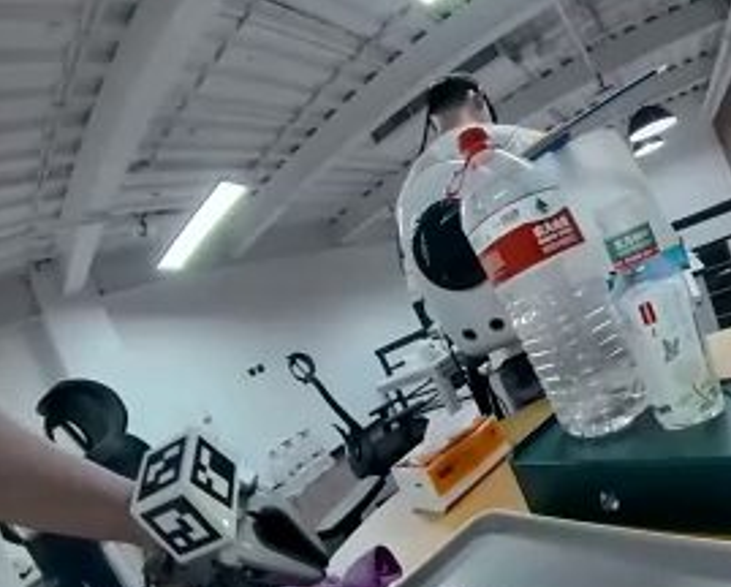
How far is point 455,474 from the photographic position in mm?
514

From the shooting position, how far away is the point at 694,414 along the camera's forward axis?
25.6 centimetres

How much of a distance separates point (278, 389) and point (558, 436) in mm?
4199

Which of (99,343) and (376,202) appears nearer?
(99,343)

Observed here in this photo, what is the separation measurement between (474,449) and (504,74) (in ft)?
12.544

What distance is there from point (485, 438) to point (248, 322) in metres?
4.245

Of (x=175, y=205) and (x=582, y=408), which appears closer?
(x=582, y=408)

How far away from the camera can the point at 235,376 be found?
4.176 m

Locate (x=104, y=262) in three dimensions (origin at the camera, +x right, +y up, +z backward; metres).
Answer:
(-2.492, 0.385, -3.877)

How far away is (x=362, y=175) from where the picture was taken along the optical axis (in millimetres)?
4759

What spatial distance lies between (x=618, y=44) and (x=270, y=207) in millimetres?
3647

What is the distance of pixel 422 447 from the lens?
21.92 inches

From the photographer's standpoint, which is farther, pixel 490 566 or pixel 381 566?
pixel 381 566

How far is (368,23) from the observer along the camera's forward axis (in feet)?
8.895

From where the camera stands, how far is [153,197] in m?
3.544

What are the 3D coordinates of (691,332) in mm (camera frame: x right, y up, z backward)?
(256, -19, -261)

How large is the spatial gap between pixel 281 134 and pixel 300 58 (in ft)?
2.927

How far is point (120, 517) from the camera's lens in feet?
1.026

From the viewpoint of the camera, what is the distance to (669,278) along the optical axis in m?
0.271

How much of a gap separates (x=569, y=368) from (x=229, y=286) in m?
4.614

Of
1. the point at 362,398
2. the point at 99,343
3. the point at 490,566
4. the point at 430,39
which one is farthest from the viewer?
the point at 362,398

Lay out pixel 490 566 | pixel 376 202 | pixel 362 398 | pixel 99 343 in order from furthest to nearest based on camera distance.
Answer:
pixel 376 202, pixel 362 398, pixel 99 343, pixel 490 566

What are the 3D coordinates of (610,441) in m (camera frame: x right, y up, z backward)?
(0.219, -0.128, -0.309)
